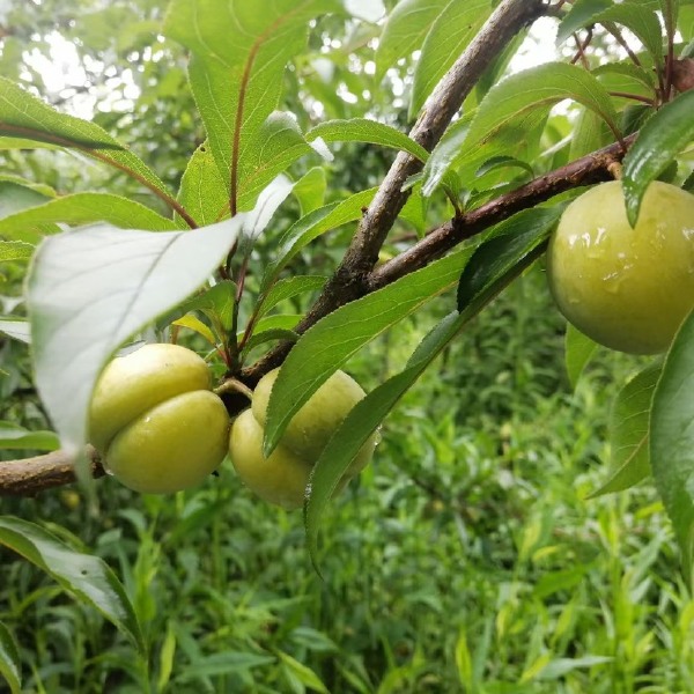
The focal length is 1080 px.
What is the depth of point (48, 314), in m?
0.232
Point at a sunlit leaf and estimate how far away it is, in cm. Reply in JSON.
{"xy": [108, 303], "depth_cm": 23.6}
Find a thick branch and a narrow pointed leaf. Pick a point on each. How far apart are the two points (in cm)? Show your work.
Thick branch: at (500, 211), depth ≈ 34.6 cm
Narrow pointed leaf: at (391, 396), depth ≈ 32.4 cm
Offset in the image plane ≈ 6.8 cm
Depth offset = 34.6 − 32.4 = 2.2 cm
Distance = √(offset in the image plane² + depth offset²) = √(6.8² + 2.2²) = 7.1 cm
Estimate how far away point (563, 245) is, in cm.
30.9
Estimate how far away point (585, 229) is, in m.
0.302
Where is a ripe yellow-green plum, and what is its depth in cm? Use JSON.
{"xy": [159, 420], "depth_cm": 35.6}
